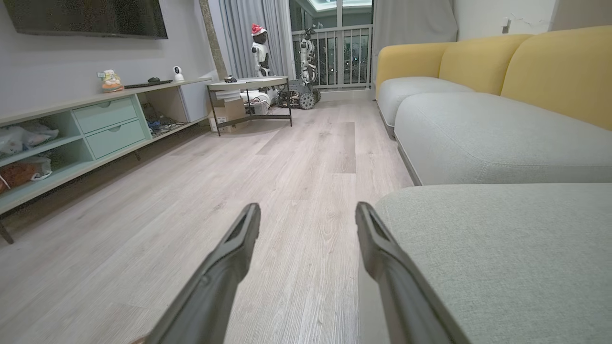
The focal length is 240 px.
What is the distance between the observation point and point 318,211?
3.449 ft

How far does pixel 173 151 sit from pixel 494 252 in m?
2.209

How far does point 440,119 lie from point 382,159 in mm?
555

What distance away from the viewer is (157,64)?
2184 millimetres

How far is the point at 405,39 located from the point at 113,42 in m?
3.199

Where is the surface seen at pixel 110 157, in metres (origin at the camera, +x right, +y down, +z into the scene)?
(-1.205, -0.085, 1.446)

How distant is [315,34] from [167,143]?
262.8cm

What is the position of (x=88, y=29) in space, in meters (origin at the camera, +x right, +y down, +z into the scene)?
(-1.459, -0.956, 1.535)

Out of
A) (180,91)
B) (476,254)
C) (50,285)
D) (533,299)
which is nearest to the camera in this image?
(533,299)

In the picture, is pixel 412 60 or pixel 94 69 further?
pixel 412 60

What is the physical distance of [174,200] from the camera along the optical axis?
124.3cm

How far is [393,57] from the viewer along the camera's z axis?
2.583 metres

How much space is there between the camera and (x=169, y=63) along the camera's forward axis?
7.644ft

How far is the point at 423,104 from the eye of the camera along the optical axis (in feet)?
4.073

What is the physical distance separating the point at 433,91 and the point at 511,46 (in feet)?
1.567

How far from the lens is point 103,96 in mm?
1383

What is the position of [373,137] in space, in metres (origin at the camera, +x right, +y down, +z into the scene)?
(0.538, -0.275, 1.925)

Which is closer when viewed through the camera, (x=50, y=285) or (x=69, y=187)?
(x=50, y=285)

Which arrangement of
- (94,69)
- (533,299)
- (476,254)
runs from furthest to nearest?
(94,69) → (476,254) → (533,299)

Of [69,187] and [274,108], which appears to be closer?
[69,187]

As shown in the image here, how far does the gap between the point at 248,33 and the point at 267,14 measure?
0.378 metres

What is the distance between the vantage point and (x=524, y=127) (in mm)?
768

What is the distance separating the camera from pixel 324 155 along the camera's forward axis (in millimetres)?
1662
